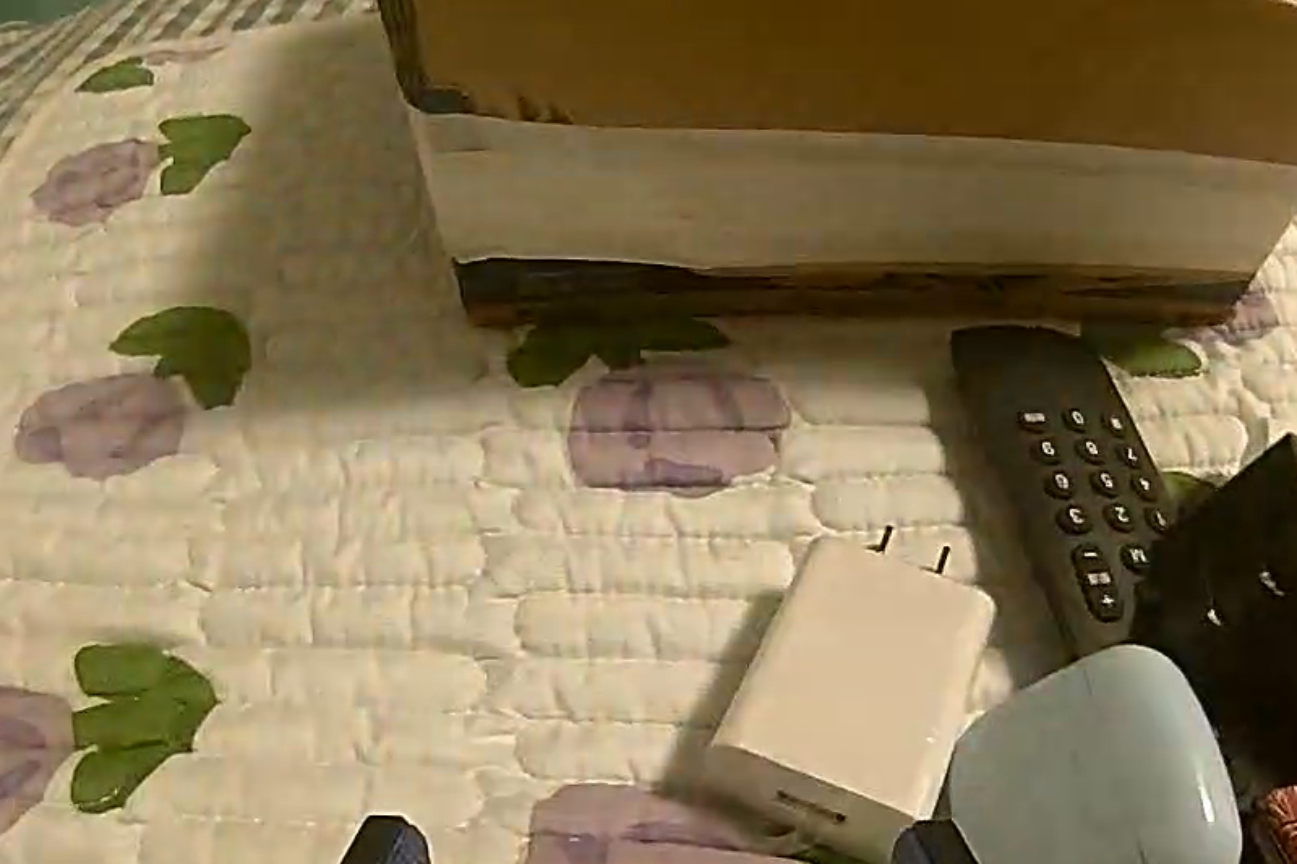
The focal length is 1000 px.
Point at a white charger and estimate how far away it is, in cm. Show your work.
Location: (856, 694)
Endpoints: (755, 648), (950, 752)
Size in the image = sqrt((950 - 755)^2 + (752 - 648)^2) = 221 px
Physical size ≈ 3.9 cm
Depth = focal length * physical size / size in the image = 1000 * 3.9 / 221 = 17.6 cm
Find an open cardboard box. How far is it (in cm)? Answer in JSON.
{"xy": [856, 13], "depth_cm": 15.5}
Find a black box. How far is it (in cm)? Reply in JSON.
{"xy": [1294, 613], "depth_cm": 15.0}
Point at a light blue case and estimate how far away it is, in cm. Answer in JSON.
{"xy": [1100, 791], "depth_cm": 14.5}
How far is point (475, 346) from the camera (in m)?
0.238
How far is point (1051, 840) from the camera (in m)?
0.149
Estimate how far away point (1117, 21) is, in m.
0.152
